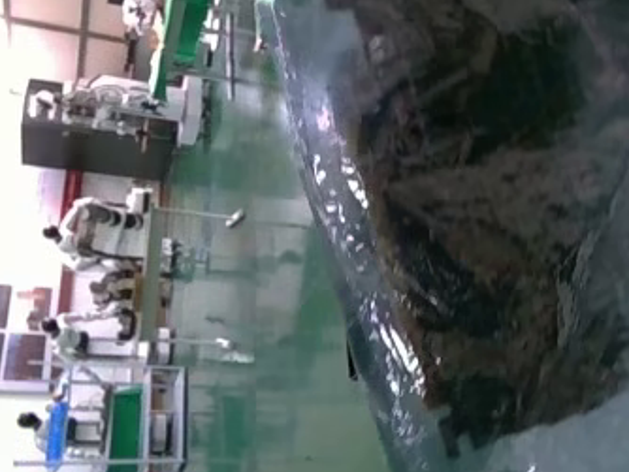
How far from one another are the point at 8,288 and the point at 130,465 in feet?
7.05

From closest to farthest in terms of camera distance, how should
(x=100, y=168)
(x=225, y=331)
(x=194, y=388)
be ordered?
1. (x=225, y=331)
2. (x=194, y=388)
3. (x=100, y=168)

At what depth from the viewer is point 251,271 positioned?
5.00 meters

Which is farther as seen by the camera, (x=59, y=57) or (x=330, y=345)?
(x=59, y=57)

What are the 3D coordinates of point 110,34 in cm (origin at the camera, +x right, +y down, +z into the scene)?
(-206.4, -204.4, 773.2)

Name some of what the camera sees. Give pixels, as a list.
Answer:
- dark card [492, 222]

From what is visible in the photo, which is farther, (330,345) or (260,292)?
(260,292)

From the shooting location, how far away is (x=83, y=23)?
299.51 inches

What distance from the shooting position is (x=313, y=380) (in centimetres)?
360.2

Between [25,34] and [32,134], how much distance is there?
1.33 metres

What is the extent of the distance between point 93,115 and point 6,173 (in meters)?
1.28

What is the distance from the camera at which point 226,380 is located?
5.31m

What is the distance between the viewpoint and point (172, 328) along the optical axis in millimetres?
7293

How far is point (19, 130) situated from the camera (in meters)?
7.25

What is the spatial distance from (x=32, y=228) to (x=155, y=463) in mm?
2594

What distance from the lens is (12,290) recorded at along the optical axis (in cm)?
705.9

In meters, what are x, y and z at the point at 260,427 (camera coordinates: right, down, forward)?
(-0.313, 1.140, 4.391)

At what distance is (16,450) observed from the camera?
6674 mm
